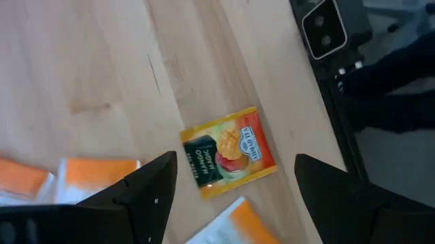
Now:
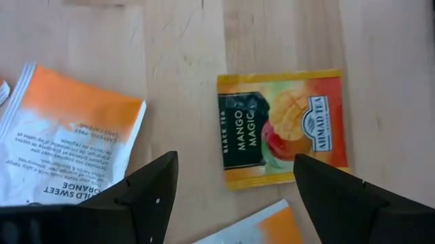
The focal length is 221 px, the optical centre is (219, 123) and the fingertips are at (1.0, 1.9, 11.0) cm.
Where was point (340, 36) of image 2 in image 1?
[250, 84]
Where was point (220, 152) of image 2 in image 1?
[194, 178]
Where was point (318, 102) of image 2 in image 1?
[246, 131]
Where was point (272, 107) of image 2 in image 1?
[218, 142]
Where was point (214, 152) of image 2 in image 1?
[190, 179]
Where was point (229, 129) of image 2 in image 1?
[195, 162]
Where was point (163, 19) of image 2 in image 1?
[136, 107]
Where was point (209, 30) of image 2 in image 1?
[167, 104]
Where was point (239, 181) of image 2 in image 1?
[210, 192]
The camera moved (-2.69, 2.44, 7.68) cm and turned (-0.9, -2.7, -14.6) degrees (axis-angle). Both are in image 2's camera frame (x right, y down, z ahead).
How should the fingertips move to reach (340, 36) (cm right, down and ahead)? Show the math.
Same point in image 1: (250, 84)
Lens distortion: small
Without the rotation = (250, 84) rotated by (0.9, 2.7, 14.6) degrees = (270, 91)
Disparity in x = 270 − 340 = -70 px
Pixels from centre = 270 − 219 = 51 px
Depth = (focal length × move right − pixels from centre × move ahead) / disparity = (221 × (-2.69) − 51 × 7.68) / (-70) = (-594.49 − 391.68) / (-70) = -986.17 / (-70) = 14.1 cm
Right of the camera ≈ 7.8 cm
Down from the camera ≈ -5.7 cm
From the fingertips = (right, down, depth) − fingertips = (7.8, -5.7, 14.1) − (1.0, 1.9, 11.0) = (6.8, -7.6, 3.1) cm
Between the fingers? no
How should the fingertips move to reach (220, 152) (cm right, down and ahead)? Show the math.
Same point in image 1: (194, 178)
Lens distortion: small
Without the rotation = (194, 178) rotated by (0.9, 2.7, 14.6) degrees = (192, 167)
Disparity in x = 192 − 220 = -28 px
Pixels from centre = 192 − 219 = -27 px
Depth = (focal length × move right − pixels from centre × move ahead) / disparity = (221 × (-2.69) − (-27) × 7.68) / (-28) = (-594.49 − (-207.36)) / (-28) = -387.13 / (-28) = 13.8 cm
Right of the camera = (x − centre x) × depth / focal length = (220 − 219) × 13.8 / 221 = 0.1 cm
Down from the camera = (y − centre y) × depth / focal length = (152 − 123) × 13.8 / 221 = 1.8 cm
From the fingertips = (right, down, depth) − fingertips = (0.1, 1.8, 13.8) − (1.0, 1.9, 11.0) = (-0.9, -0.1, 2.8) cm
Between the fingers? no
